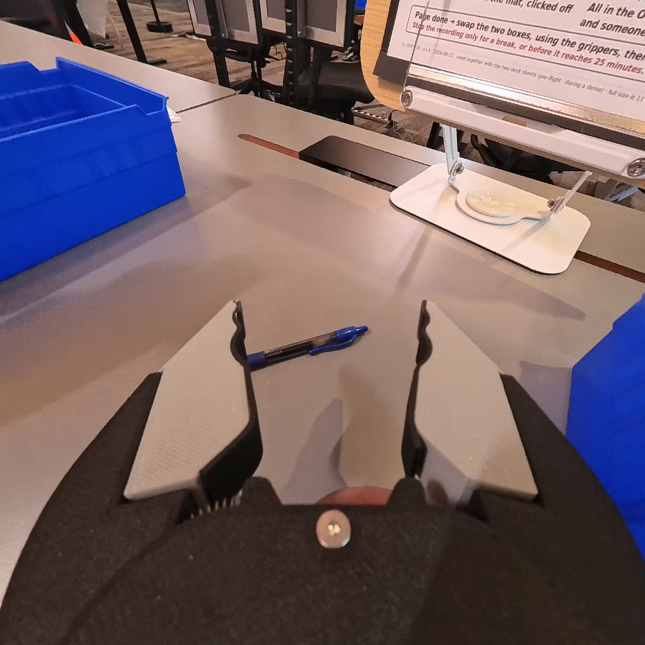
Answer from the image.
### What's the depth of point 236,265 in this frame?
12.0 in

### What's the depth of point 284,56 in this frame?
129.6 in

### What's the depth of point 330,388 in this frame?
8.7 in

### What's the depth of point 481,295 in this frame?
11.3 in

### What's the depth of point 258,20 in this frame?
30.2 in

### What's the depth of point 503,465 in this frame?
2.4 in

